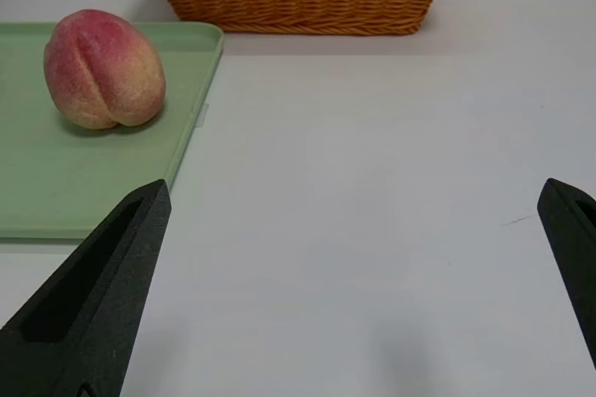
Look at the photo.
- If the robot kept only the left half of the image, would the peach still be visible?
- Yes.
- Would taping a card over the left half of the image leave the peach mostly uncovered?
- No.
